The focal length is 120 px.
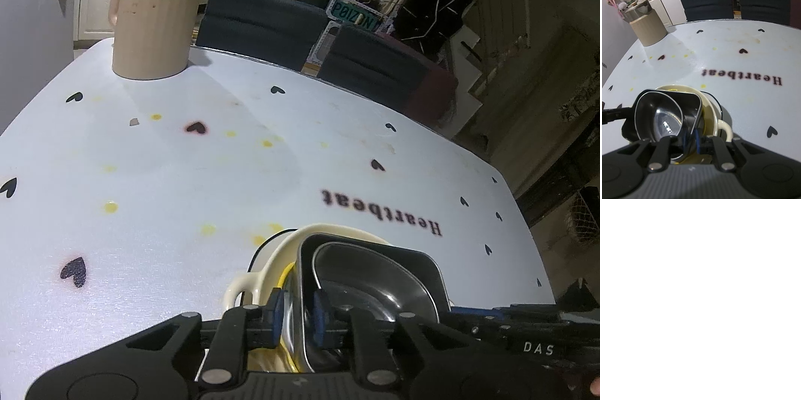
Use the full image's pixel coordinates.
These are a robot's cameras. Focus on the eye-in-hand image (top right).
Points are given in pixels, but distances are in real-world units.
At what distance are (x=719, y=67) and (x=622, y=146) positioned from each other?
35.7 cm

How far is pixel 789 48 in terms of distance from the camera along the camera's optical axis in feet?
1.04

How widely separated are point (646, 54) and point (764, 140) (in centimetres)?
52.8

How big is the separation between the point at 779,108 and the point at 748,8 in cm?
73.4

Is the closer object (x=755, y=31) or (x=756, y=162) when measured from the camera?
(x=756, y=162)

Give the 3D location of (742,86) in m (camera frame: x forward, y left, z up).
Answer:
(0.286, -0.101, 0.032)

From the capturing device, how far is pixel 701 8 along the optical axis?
71.3cm

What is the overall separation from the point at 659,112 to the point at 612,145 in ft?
0.81

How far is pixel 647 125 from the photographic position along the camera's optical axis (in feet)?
0.63

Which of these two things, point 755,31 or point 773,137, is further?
point 755,31

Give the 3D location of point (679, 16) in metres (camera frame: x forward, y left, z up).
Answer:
(1.816, 0.368, 1.503)

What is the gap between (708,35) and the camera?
0.43m

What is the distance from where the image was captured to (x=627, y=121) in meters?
0.19

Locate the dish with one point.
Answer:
(709, 104)

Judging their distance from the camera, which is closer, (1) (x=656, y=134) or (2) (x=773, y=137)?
(1) (x=656, y=134)

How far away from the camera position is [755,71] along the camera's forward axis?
0.30m

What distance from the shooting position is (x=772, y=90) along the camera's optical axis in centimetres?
26.2

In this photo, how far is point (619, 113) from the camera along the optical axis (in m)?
0.18
